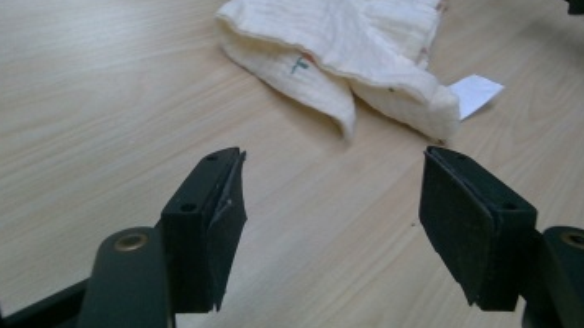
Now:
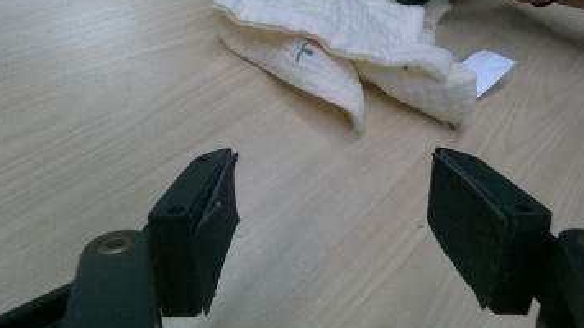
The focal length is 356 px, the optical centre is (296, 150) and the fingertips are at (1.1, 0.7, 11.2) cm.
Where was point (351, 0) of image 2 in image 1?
[348, 20]
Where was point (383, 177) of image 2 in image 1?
[372, 185]
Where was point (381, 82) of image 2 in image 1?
[369, 99]
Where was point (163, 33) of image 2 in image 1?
[172, 38]
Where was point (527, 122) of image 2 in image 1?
[512, 141]
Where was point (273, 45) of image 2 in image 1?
[270, 56]
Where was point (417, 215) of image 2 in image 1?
[405, 220]
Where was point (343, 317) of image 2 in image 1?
[332, 310]
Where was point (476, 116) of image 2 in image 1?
[463, 133]
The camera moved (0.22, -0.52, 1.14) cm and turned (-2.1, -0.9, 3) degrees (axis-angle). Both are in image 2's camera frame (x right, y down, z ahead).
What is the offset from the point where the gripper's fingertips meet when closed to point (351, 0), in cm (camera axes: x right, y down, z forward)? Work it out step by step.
Same point in image 1: (348, 20)
Lens distortion: small
Without the rotation = (348, 20) rotated by (2.1, 0.9, -3) degrees = (347, 2)
Parallax in x = 347 - 351 = -4 px, too small to triangulate
Estimated depth ≈ 23.4 cm
Right of the camera = (x - centre x) * depth / focal length = (351 - 296) * 23.4 / 356 = 3.6 cm
Down from the camera = (y - centre y) * depth / focal length = (0 - 150) * 23.4 / 356 = -9.9 cm
From the fingertips = (right, down, depth) - fingertips = (3.6, -9.9, 23.4) - (1.1, 0.7, 11.2) = (2.5, -10.6, 12.2) cm
Between the fingers? no
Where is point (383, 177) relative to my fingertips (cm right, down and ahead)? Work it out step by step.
Same point in image 1: (372, 185)
Lens distortion: small, but the shift is too small to rely on once the turn is undone
Estimated depth ≈ 18.7 cm
Right of the camera = (x - centre x) * depth / focal length = (383 - 296) * 18.7 / 356 = 4.6 cm
Down from the camera = (y - centre y) * depth / focal length = (177 - 150) * 18.7 / 356 = 1.4 cm
From the fingertips = (right, down, depth) - fingertips = (4.6, 1.4, 18.7) - (1.1, 0.7, 11.2) = (3.5, 0.7, 7.5) cm
Between the fingers? no
